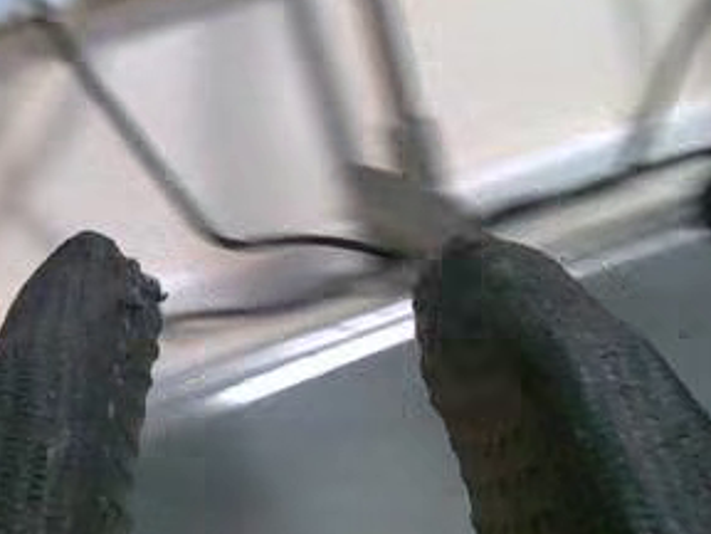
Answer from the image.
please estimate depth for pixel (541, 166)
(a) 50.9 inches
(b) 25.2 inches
b
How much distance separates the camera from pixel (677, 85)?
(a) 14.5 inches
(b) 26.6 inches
b
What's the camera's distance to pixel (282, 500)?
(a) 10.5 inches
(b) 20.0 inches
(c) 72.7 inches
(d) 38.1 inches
b
